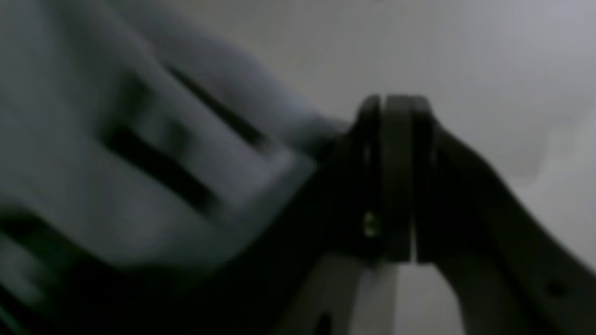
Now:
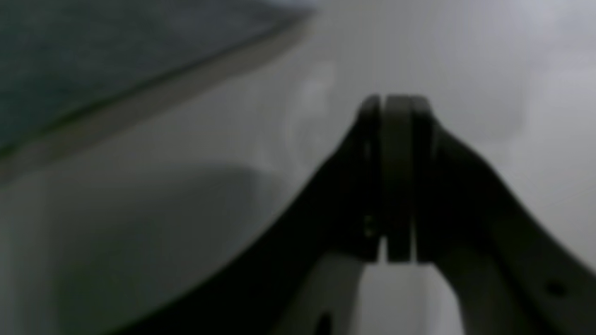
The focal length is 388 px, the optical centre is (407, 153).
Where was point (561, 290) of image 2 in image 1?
on the gripper
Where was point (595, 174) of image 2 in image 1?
out of view
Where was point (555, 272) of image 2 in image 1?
on the gripper
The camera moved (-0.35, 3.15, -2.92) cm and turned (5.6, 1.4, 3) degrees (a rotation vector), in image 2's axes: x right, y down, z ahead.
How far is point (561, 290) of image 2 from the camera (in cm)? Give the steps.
Same point in image 1: it moves with the camera, so can't triangulate
Depth ≈ 5.6 cm
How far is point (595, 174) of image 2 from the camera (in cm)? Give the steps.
Same point in image 1: out of view, so can't triangulate
Depth ≈ 16.2 cm
